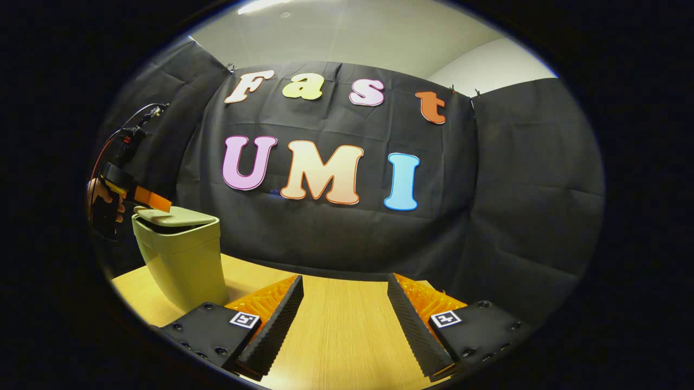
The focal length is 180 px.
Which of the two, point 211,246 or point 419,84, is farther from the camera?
point 419,84

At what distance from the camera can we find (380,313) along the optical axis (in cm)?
48.5

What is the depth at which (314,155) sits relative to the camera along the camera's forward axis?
78.3 cm

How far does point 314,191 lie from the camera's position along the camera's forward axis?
0.798 m

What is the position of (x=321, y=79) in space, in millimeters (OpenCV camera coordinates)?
(-115, -857, 752)

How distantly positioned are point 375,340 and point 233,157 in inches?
41.08

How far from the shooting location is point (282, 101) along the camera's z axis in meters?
0.748

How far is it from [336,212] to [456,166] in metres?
0.744

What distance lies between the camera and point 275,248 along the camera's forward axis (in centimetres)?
82.5

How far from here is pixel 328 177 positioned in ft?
2.615

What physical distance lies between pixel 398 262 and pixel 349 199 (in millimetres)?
464

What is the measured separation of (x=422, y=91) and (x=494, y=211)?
3.016 feet

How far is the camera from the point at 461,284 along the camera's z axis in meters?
0.861

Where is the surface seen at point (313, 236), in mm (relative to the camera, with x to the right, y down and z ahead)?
(-133, 133, 827)

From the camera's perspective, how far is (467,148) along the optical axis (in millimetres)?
842

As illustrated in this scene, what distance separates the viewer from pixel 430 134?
0.815 meters

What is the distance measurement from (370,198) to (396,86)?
31.36 inches

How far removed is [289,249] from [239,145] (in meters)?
0.660

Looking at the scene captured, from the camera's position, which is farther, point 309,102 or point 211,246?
point 309,102

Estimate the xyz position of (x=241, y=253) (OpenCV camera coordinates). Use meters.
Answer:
(-0.535, 0.250, 0.820)

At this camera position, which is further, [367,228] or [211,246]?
[367,228]
